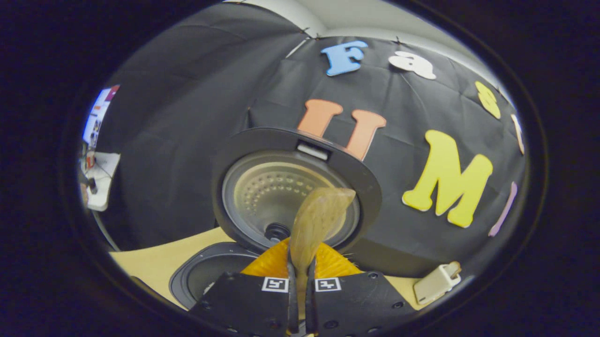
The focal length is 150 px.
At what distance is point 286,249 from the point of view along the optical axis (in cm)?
11.7

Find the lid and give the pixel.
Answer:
(281, 187)

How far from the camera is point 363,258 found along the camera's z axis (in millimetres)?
463

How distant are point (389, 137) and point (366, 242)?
0.411 metres

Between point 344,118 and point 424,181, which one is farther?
point 344,118

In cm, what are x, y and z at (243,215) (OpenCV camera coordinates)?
(-7.0, 4.9, 19.2)

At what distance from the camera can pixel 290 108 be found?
0.589m

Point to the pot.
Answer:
(206, 274)

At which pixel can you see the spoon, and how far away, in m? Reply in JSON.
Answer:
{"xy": [318, 222], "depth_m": 0.095}

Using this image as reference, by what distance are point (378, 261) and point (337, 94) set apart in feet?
2.481

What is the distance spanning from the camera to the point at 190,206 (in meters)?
0.576

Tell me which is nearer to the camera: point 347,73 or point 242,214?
point 242,214

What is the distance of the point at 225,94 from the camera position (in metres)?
0.507

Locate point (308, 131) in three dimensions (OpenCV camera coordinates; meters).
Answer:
(0.042, -0.221, 0.558)

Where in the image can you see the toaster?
(436, 283)

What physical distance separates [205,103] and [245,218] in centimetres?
57.9

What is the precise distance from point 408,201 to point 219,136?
2.562 ft

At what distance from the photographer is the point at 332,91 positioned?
0.535 m

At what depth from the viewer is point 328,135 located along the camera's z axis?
1.742 feet

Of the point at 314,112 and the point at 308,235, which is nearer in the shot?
the point at 308,235

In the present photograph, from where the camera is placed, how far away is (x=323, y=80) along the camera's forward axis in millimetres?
552
